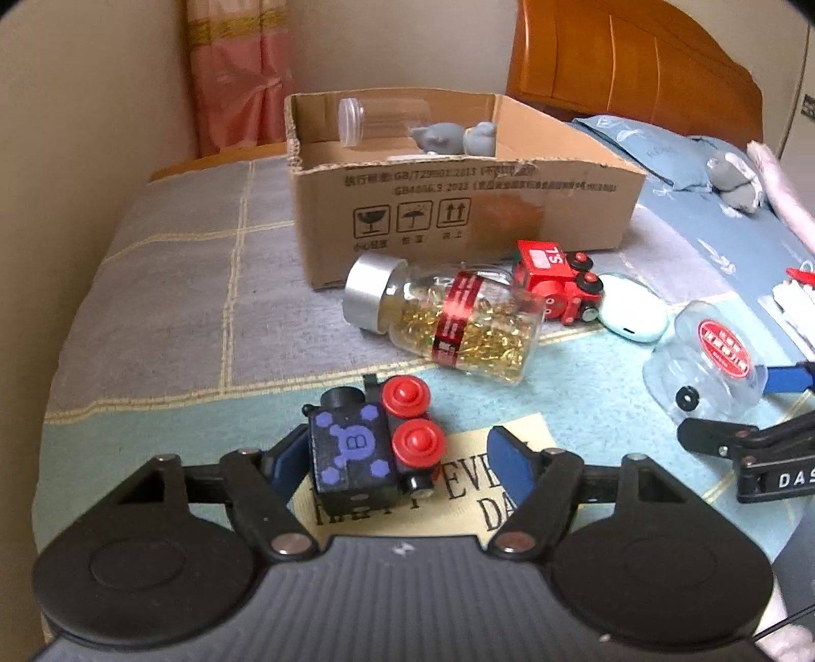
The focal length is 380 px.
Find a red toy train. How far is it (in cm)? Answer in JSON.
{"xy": [553, 274], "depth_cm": 20.5}
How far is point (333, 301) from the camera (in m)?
0.216
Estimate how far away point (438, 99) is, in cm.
36.6
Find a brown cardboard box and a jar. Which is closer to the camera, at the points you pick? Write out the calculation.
Brown cardboard box: pixel (553, 185), depth ≈ 20.9 cm
Jar: pixel (465, 320), depth ≈ 16.1 cm
Comparison: 16.1 < 20.9
Closer: jar
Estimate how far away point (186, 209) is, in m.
0.282
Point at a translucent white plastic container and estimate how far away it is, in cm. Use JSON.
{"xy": [380, 115], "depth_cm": 35.9}
